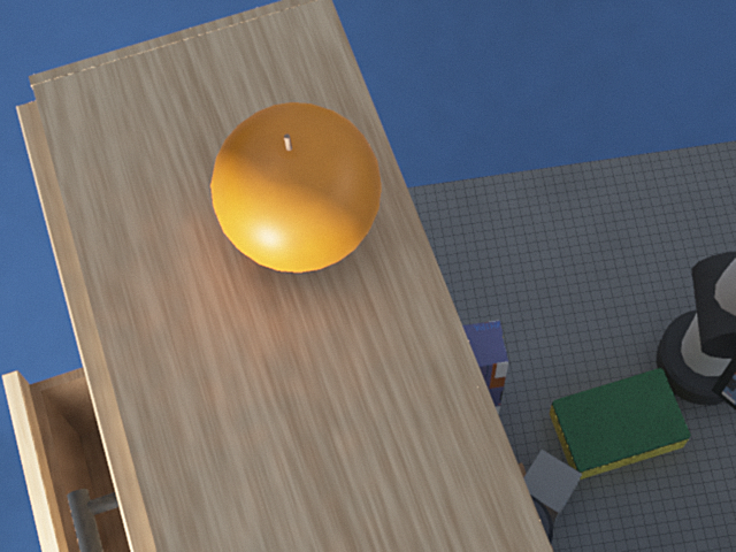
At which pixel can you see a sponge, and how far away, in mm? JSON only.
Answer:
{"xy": [619, 423], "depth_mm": 1200}

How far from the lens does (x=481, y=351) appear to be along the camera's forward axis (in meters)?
1.084

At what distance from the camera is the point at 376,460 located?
565 mm

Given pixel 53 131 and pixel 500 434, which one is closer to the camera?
pixel 500 434

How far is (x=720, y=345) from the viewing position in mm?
1108

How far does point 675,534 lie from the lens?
1189 mm

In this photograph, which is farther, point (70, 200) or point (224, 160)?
point (70, 200)

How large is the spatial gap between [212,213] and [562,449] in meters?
0.691

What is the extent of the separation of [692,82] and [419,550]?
1701mm

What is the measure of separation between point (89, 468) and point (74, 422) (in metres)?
0.046

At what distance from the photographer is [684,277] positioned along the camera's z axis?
1.297 metres

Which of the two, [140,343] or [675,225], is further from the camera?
[675,225]

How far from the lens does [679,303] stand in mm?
1286

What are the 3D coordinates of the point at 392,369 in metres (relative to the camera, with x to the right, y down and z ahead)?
(0.012, 0.044, 0.582)

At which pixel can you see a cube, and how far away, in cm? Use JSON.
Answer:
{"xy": [551, 482], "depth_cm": 116.9}

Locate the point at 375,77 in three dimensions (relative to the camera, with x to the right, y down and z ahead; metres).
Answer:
(0.013, -0.338, 2.130)

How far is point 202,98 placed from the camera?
0.647m

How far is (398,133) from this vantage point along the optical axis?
2083 millimetres

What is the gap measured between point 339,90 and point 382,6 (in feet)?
5.217
